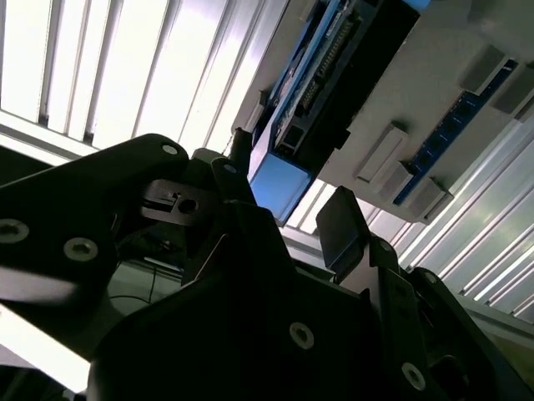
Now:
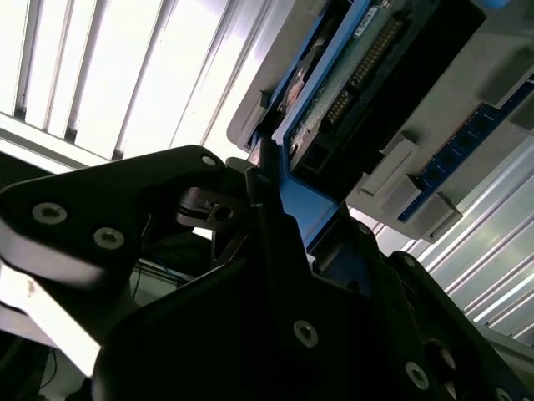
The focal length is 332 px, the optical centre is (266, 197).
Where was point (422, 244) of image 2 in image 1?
[418, 226]
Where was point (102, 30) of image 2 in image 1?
[113, 41]
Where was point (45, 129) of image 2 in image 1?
[66, 134]
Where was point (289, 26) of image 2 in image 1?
[281, 28]
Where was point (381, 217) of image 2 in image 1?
[378, 202]
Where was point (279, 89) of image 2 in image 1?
[275, 88]
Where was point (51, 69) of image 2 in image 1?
[69, 79]
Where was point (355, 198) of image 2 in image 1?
[353, 185]
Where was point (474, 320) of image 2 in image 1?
[474, 299]
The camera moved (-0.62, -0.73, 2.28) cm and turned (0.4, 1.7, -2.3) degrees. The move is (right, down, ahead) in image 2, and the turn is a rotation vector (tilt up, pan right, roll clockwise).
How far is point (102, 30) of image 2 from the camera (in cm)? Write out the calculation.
Same point in image 1: (113, 41)
Lens distortion: small
Without the rotation = (113, 41) rotated by (-0.4, -1.7, 2.3) degrees = (108, 35)
Disparity in x = 108 − 102 = 6 px, too small to triangulate
Estimated depth ≈ 23.0 cm
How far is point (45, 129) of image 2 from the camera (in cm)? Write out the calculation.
Same point in image 1: (66, 134)
Lens distortion: small
Without the rotation = (66, 134) rotated by (-0.4, -1.7, 2.3) degrees = (55, 127)
Disparity in x = 55 − 45 = 10 px
Pixels from centre = 55 − 266 = -211 px
Depth = (focal length × move right − pixels from centre × move ahead) / disparity = (332 × (-0.62) − (-211) × 2.28) / 10 = (-205.84 − (-481.08)) / 10 = 275.24 / 10 = 27.5 cm
